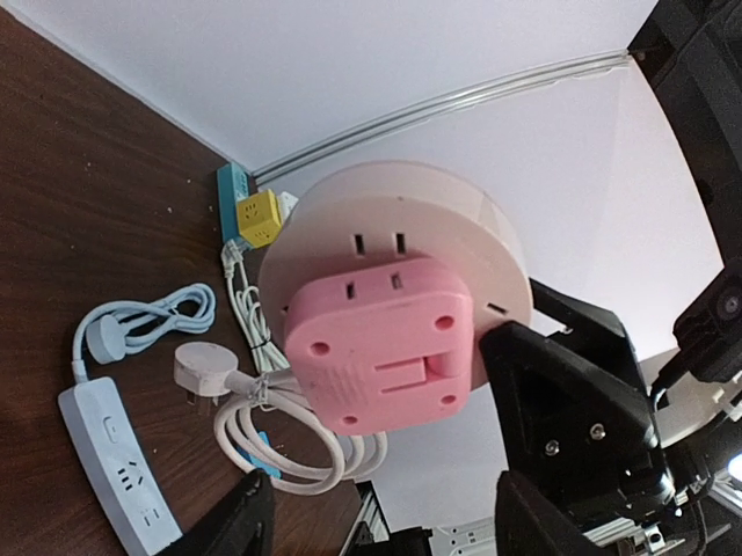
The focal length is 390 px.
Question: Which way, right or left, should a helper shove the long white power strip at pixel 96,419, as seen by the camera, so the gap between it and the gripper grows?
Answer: Left.

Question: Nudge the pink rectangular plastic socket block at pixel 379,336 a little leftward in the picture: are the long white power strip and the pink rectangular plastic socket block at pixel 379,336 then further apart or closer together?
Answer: Closer together.

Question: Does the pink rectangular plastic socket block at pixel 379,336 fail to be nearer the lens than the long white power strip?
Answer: No.

